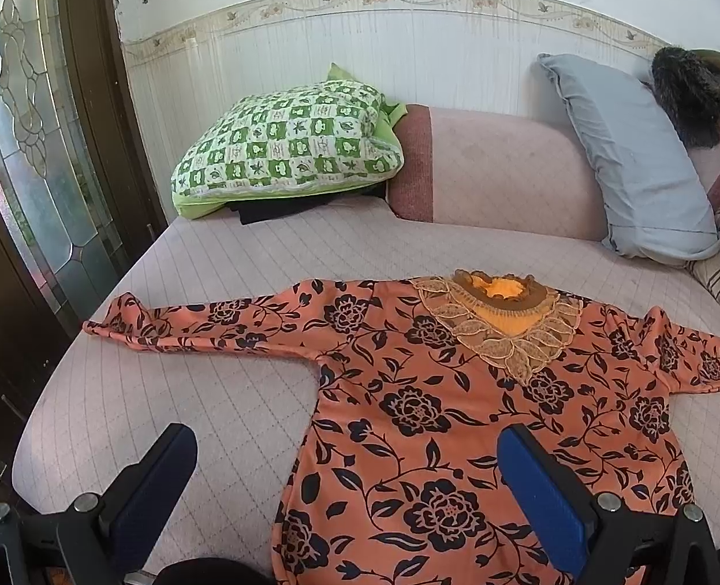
[request] Give the depth of pixel 358,410 relative to the camera. Answer in centimetres.
[reply] 34 centimetres
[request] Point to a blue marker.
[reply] not in view
[request] Give the pixel coordinates of the green checked pillow.
[reply] 287,147
